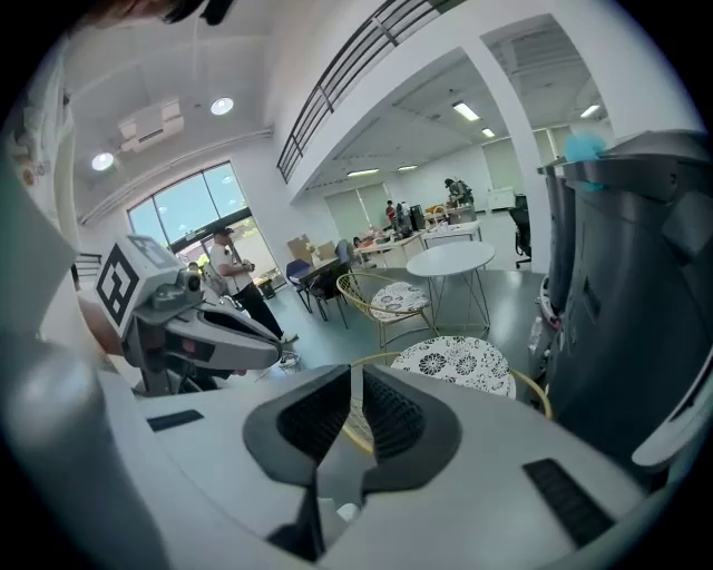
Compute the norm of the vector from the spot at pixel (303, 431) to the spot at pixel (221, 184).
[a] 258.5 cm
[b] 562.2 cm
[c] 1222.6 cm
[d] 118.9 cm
b
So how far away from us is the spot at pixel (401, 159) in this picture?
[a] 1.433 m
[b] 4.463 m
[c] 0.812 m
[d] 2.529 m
b
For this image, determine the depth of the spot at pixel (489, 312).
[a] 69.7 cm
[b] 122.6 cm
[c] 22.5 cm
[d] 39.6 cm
b
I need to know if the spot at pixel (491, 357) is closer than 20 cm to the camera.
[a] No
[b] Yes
a
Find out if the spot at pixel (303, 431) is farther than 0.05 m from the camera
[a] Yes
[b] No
a
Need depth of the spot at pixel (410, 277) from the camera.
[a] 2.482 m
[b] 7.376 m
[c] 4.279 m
a
